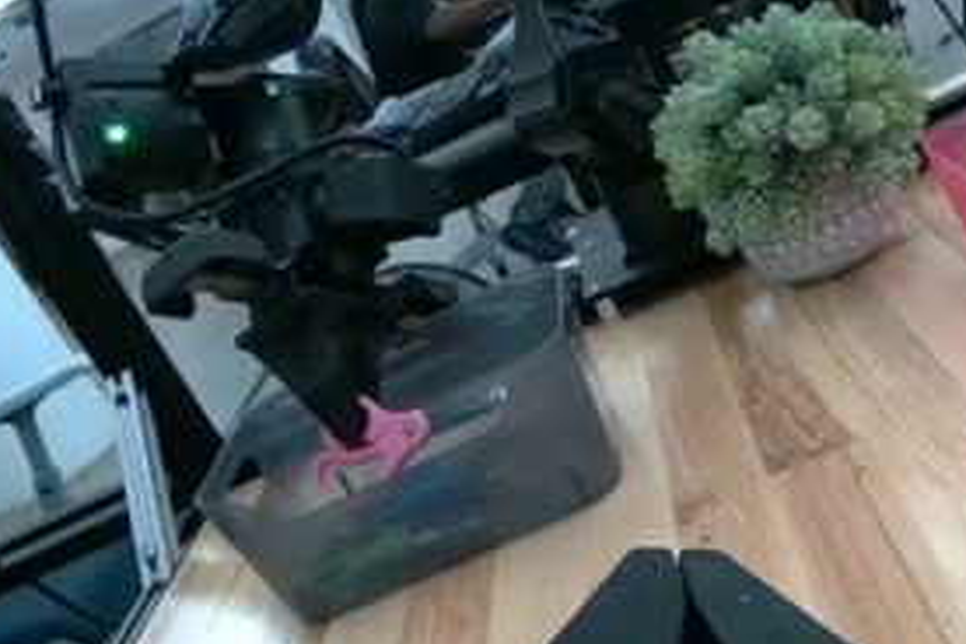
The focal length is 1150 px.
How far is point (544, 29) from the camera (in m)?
0.685
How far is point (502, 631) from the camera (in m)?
0.476
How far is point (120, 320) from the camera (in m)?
0.769
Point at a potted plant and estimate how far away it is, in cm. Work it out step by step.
Position in the image: (792, 117)
Opposite edges: (749, 261), (829, 7)
Size in pixels = √((829 - 749)² + (261 - 7)²) = 266 px
Real size ≈ 13.7 cm
Distance = focal length × real size / size in pixels = 1150 × 13.7 / 266 = 59.2 cm
